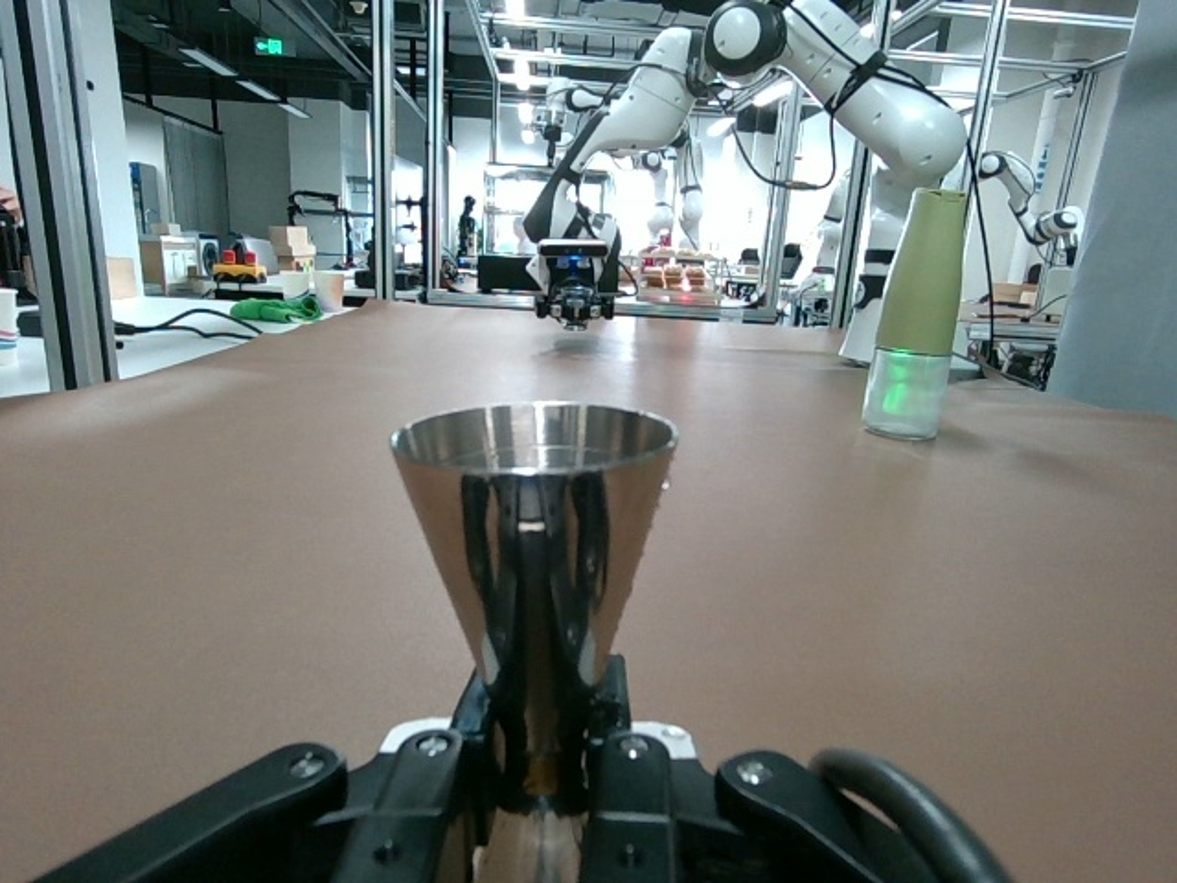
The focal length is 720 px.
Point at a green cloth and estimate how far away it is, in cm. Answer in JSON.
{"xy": [304, 308], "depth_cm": 146.8}
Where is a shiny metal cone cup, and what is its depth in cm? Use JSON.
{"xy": [534, 495], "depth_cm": 10.1}
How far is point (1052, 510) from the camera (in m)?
0.503
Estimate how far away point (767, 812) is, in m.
0.101
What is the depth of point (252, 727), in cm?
23.1
